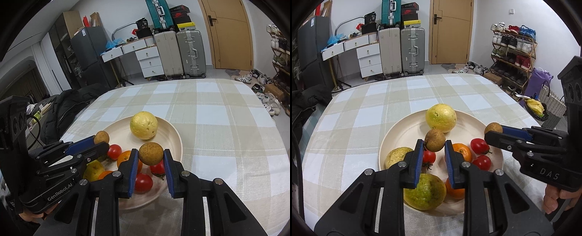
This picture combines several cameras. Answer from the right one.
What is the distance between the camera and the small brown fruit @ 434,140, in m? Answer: 0.136 metres.
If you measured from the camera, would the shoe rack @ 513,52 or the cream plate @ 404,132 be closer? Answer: I'd say the cream plate.
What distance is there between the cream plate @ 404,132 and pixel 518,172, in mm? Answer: That's roughly 279 millimetres.
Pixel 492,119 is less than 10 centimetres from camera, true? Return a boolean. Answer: False
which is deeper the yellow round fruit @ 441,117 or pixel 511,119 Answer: That's pixel 511,119.
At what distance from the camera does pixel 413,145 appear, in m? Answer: 0.220 metres, roughly.
